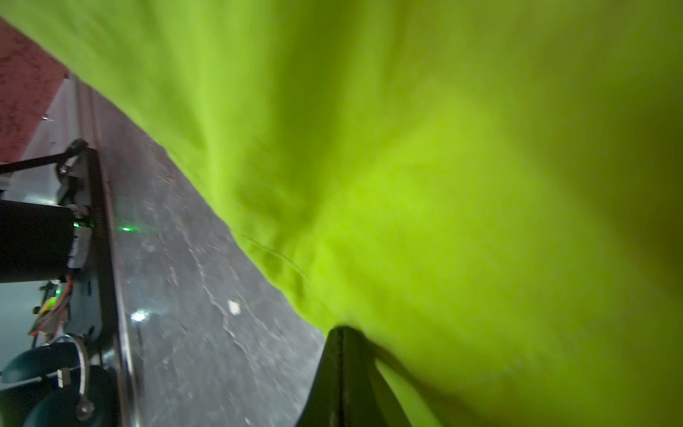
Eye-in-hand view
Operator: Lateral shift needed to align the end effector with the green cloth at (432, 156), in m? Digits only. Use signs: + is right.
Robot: 0.032
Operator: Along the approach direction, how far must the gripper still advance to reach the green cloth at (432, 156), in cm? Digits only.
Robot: 1.6
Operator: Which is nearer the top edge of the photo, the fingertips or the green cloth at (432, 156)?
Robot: the green cloth at (432, 156)
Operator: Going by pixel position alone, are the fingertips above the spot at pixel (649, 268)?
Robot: no
